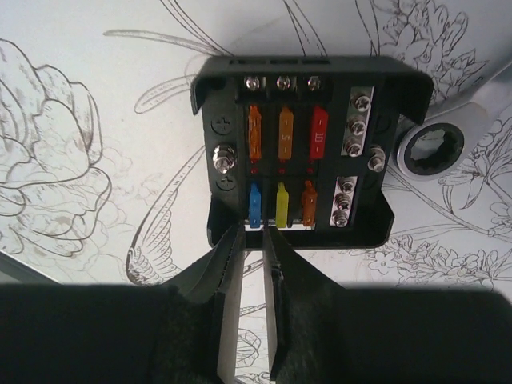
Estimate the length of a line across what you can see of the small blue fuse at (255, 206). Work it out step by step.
Physical span: about 2.2 cm
Edge pixels: (255, 183), (255, 227)
Apparent span = 227 - 183 = 44 px
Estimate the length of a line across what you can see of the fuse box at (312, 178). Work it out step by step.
Physical span: about 8.8 cm
Edge pixels: (312, 58), (312, 248)
Apparent span = 248 - 58 = 190 px
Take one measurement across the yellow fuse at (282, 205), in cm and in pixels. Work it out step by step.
Physical span: about 2.2 cm
Edge pixels: (282, 182), (282, 227)
Apparent span = 227 - 182 = 45 px
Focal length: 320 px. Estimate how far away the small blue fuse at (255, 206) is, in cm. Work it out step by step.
Distance = focal length * physical span / apparent span = 320 * 2.2 / 44 = 16.0 cm
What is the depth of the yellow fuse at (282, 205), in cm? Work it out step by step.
Distance = focal length * physical span / apparent span = 320 * 2.2 / 45 = 15.6 cm
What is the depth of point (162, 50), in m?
0.134
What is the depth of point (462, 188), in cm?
17.8
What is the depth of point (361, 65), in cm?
11.9
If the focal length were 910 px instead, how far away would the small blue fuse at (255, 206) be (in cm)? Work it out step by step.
Distance = focal length * physical span / apparent span = 910 * 2.2 / 44 = 45.5 cm
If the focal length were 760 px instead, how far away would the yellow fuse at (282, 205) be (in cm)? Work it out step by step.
Distance = focal length * physical span / apparent span = 760 * 2.2 / 45 = 37.2 cm
